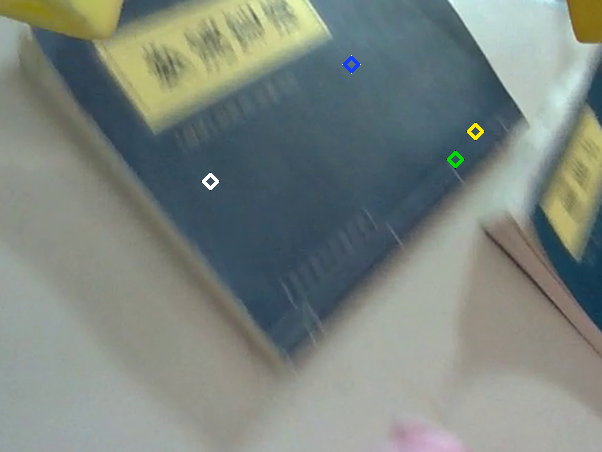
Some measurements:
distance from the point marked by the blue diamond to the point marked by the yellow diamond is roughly 7 cm
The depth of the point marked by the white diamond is 18 cm.
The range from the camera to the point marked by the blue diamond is 23 cm.
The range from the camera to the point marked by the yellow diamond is 26 cm.
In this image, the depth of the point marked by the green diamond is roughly 24 cm.
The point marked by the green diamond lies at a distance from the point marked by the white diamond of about 12 cm.
